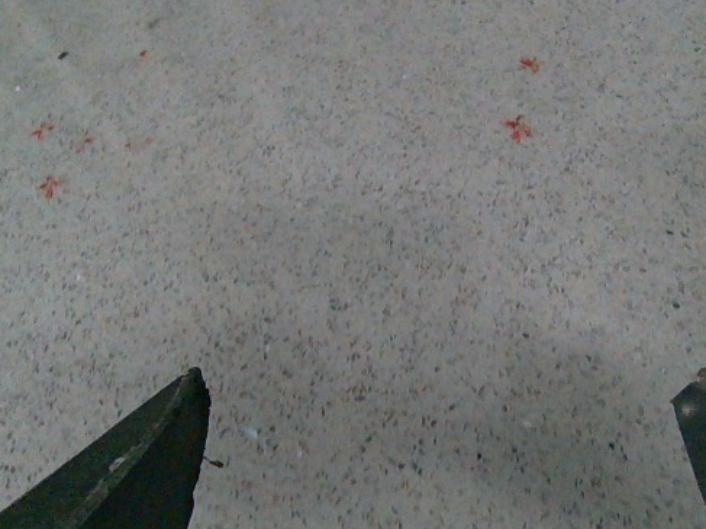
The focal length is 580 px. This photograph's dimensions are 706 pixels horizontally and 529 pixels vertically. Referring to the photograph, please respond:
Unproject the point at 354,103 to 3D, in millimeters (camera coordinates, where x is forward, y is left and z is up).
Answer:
(317, -1, 88)

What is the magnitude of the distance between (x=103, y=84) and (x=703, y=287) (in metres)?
0.357

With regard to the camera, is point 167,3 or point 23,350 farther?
point 167,3

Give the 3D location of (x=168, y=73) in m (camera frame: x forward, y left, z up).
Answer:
(0.369, 0.114, 0.120)

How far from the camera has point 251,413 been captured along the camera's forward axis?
22.8 centimetres

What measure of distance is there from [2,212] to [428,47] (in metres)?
0.254

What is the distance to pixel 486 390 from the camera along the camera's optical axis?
21.2 centimetres

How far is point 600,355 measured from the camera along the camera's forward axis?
0.686ft

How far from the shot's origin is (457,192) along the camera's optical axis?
0.876 ft

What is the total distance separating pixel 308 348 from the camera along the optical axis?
238mm

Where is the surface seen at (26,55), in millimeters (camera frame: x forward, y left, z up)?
(417, 227, 146)

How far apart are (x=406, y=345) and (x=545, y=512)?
78mm

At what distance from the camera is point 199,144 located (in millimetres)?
324

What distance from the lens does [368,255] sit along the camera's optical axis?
0.257 metres

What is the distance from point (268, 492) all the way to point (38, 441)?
10.3cm

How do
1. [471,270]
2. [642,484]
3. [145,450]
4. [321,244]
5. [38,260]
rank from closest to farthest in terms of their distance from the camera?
[145,450] < [642,484] < [471,270] < [321,244] < [38,260]

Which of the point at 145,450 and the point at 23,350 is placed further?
the point at 23,350

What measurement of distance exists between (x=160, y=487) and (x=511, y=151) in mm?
233

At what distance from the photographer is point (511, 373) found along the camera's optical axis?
0.213 metres

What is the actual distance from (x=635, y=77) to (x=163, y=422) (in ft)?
0.946

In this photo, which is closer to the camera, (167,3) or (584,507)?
(584,507)

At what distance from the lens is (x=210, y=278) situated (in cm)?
26.9

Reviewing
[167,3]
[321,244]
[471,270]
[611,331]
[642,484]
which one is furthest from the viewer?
[167,3]
